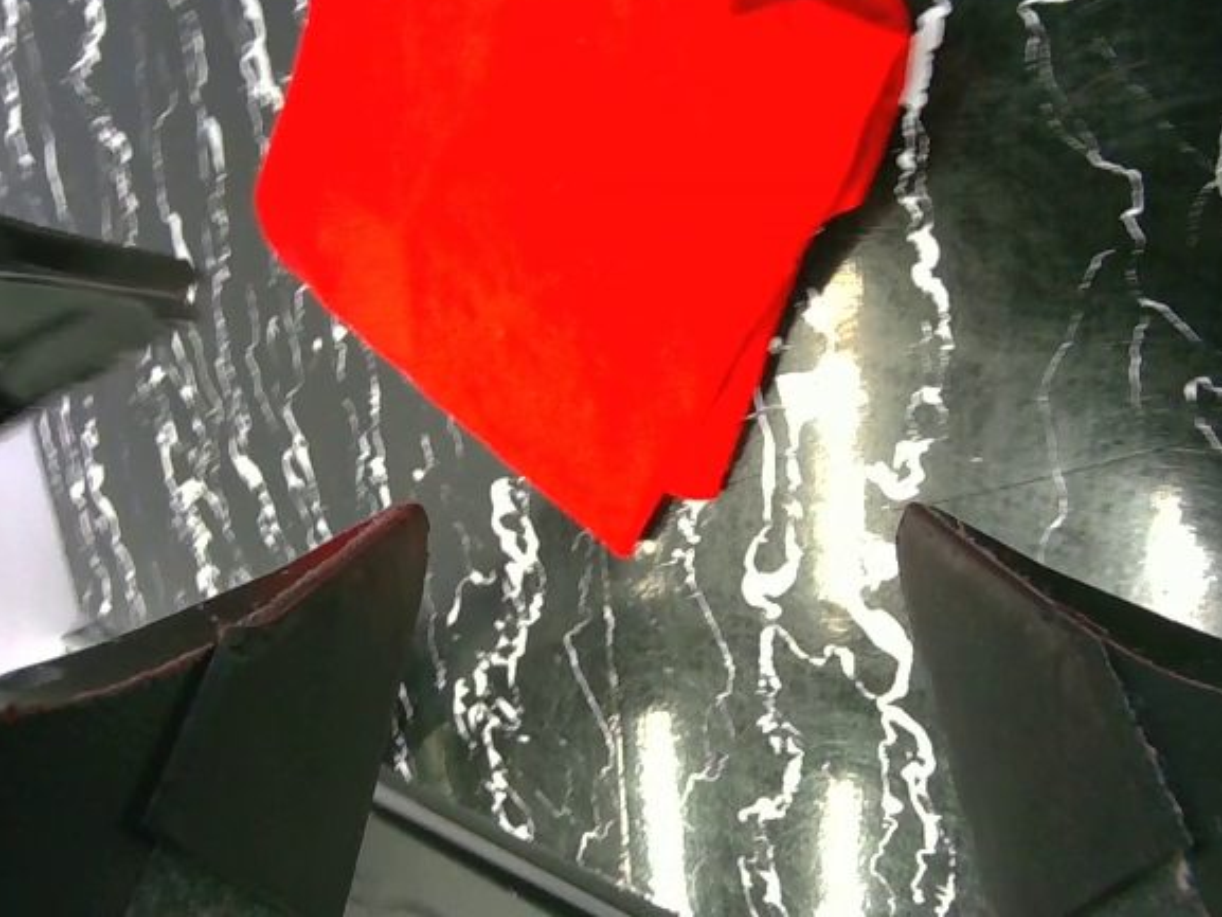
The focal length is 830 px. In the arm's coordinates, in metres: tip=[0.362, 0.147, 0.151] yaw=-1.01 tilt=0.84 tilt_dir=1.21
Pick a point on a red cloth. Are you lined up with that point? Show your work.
Red cloth: at (572, 128)
Going straight down, the gripper lands at: (909, 391)
Gap right in the picture ≈ -0.104 m
Gap up in the picture ≈ 0.082 m
Picture right, in the arm's axes = (cos(yaw), sin(yaw)) = (cos(-1.01), sin(-1.01)) = (0.532, -0.847)
Picture up, in the arm's axes = (-sin(yaw), cos(yaw)) = (0.847, 0.532)
Move = gap right × picture right + gap up × picture up = -0.104 × (0.532, -0.847) + 0.082 × (0.847, 0.532) = (0.014, 0.132) m
Goal = tip + move = (0.362, 0.147) + (0.014, 0.132) = (0.376, 0.279) m
Distance to move = √(0.014² + 0.132²) = 0.133 m
Lined up (within 0.02 m)? 0.133 ≥ 0.02, so no
